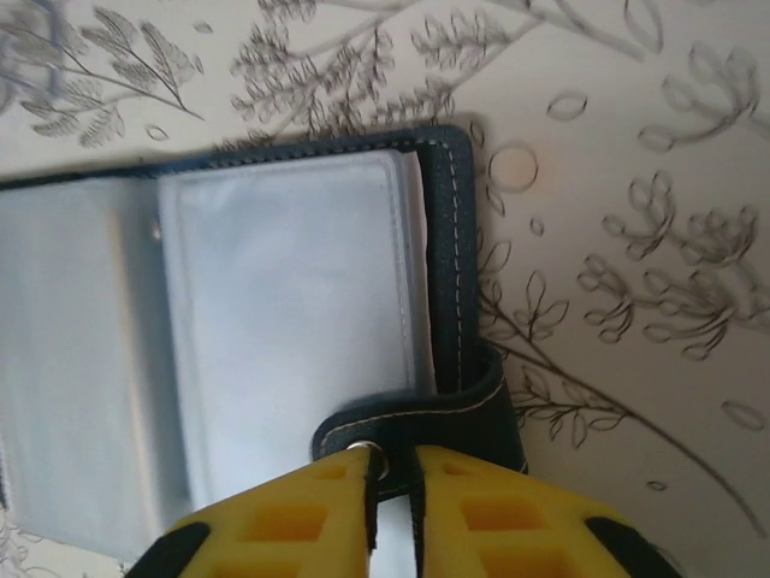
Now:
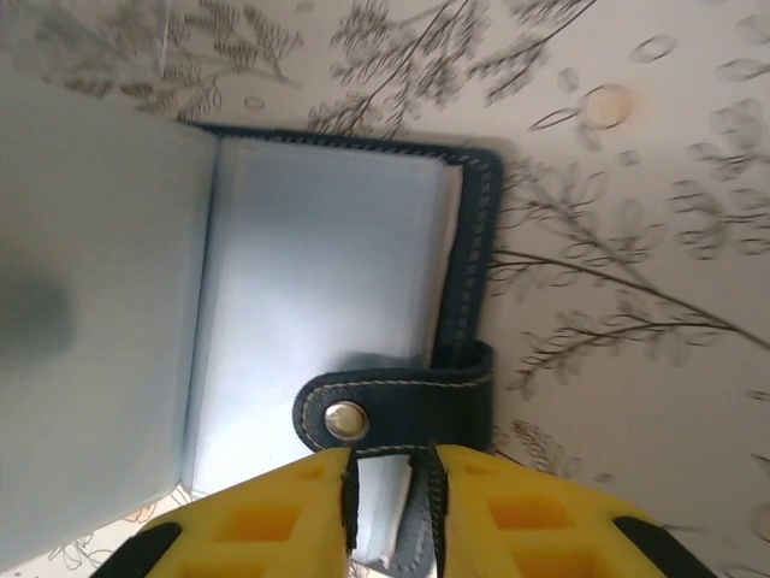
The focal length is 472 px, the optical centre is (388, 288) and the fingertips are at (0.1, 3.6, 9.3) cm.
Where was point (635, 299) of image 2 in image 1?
[537, 376]
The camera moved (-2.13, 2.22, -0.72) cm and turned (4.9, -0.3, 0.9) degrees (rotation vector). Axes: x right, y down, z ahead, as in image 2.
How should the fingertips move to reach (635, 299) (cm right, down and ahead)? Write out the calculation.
In image 1: (537, 376)
Lens distortion: small
With the camera's turn undone = (537, 376) rotated by (-4.9, 0.3, -0.9) degrees = (544, 416)
Shift in y = 416 - 299 = 117 px
Pixels from centre = 416 - 288 = 128 px
Depth = (focal length * move down - pixels from centre * move ahead) / shift = (472 * 2.22 - 128 * (-0.72)) / 117 = (1047.84 - (-92.16)) / 117 = 1140 / 117 = 9.7 cm
Right of the camera = (x - centre x) * depth / focal length = (635 - 388) * 9.7 / 472 = 5.1 cm
Down from the camera = (y - centre y) * depth / focal length = (299 - 288) * 9.7 / 472 = 0.2 cm
From the fingertips = (right, down, depth) - fingertips = (5.1, 0.2, 9.7) - (0.1, 3.6, 9.3) = (5.0, -3.4, 0.4) cm
Between the fingers? no
